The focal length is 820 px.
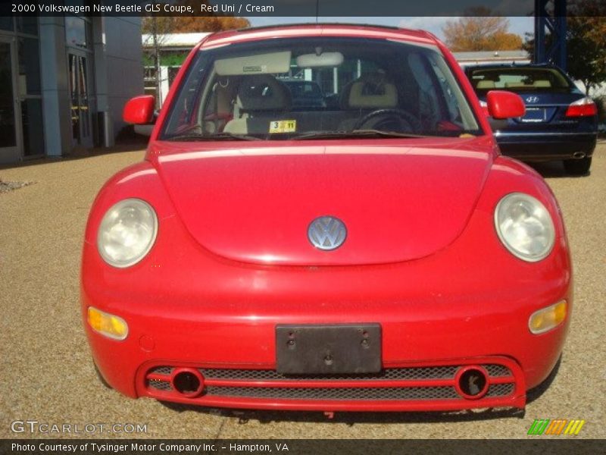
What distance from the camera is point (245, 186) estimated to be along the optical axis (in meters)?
3.01

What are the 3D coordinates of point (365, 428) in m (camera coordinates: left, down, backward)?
(-0.24, 0.76, -3.12)

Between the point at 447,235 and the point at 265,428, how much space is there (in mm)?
1033

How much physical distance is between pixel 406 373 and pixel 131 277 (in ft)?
3.20

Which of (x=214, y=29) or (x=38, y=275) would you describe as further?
(x=214, y=29)

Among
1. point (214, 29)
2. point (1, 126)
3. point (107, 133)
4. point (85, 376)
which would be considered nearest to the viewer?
point (85, 376)

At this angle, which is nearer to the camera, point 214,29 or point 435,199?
point 435,199

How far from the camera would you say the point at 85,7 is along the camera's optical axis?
21.1 m

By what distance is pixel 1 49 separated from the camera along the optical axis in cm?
1580

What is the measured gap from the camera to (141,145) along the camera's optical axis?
72.5 feet

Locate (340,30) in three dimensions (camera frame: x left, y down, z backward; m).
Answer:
(-0.20, -1.04, -4.38)

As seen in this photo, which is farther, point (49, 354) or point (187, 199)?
point (49, 354)

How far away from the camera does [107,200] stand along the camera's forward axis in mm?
3053

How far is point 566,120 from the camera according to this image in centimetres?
1027

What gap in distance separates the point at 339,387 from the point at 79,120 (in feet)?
60.7

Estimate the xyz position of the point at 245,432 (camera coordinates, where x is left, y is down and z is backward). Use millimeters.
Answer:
(219, 773, -3109)

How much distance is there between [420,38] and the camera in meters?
4.40

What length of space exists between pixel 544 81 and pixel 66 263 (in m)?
7.29

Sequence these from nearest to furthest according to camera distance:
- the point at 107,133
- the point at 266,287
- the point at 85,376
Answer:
the point at 266,287, the point at 85,376, the point at 107,133

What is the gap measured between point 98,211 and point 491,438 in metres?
1.67

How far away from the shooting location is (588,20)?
27.5 m

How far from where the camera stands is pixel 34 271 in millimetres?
5977

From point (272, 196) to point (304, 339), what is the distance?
1.87 ft
